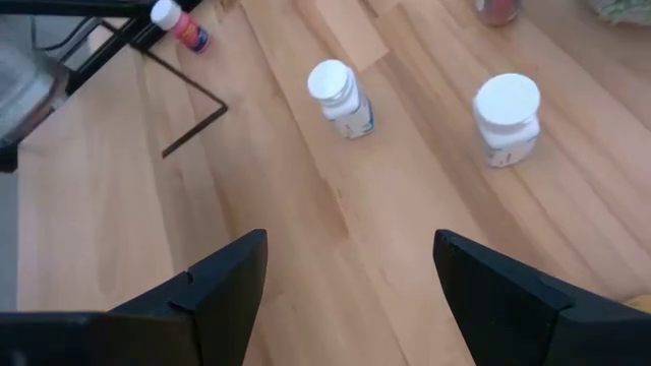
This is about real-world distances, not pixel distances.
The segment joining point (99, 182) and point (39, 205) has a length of 98 millimeters.
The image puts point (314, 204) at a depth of 364 millimeters.
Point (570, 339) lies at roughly 55 millimeters from the camera.
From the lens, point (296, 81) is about 417 millimeters away.
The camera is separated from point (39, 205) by 334 millimeters.
